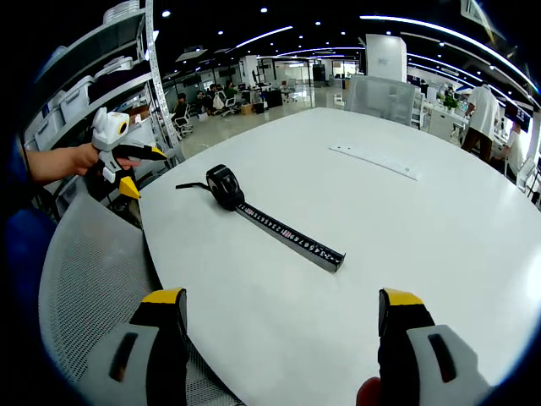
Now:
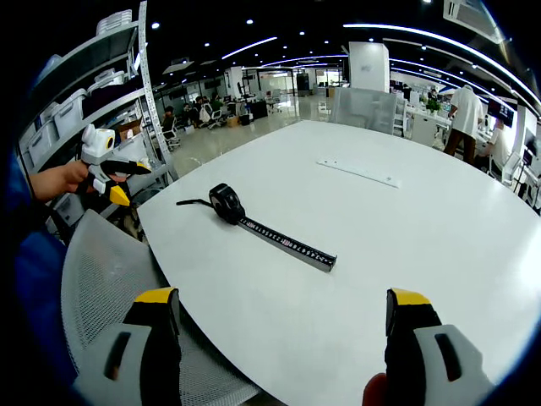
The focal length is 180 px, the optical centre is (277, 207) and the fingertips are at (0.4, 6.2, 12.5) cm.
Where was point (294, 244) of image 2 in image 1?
[296, 236]
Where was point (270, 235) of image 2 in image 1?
[269, 224]
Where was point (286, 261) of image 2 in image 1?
[287, 256]
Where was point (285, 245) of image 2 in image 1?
[285, 237]
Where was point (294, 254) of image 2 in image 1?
[296, 248]
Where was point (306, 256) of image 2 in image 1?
[309, 252]
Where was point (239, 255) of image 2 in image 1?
[234, 246]
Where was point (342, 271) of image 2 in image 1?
[350, 271]
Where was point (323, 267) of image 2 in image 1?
[328, 266]
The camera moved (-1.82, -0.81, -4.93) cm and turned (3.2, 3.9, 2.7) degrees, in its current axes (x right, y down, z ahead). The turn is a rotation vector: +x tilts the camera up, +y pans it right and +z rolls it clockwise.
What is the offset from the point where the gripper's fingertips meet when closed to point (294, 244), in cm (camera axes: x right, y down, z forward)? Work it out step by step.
Same point in image 1: (296, 236)
Lens distortion: small
Corrected for the turn = (296, 236) rotated by (-3.2, -3.9, -2.7) degrees = (285, 246)
Parallax in x = 285 - 294 = -9 px, too small to triangulate
Depth: about 34.1 cm
Right of the camera = (x - centre x) * depth / focal length = (294 - 277) * 34.1 / 180 = 3.2 cm
Down from the camera = (y - centre y) * depth / focal length = (244 - 207) * 34.1 / 180 = 7.0 cm
Offset = (right, down, depth) - fingertips = (3.2, 7.0, 34.1) - (0.4, 6.2, 12.5) = (2.8, 0.8, 21.6) cm
Between the fingers? no
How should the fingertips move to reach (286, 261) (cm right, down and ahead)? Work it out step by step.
Same point in image 1: (287, 256)
Lens distortion: small
Corrected for the turn = (287, 256) rotated by (-3.2, -3.9, -2.7) degrees = (277, 267)
Parallax in x = 277 - 286 = -9 px, too small to triangulate
Depth: about 32.4 cm
Right of the camera: about 1.8 cm
Down from the camera: about 10.1 cm
Offset = (right, down, depth) - fingertips = (1.8, 10.1, 32.4) - (0.4, 6.2, 12.5) = (1.4, 3.9, 19.9) cm
Between the fingers? no
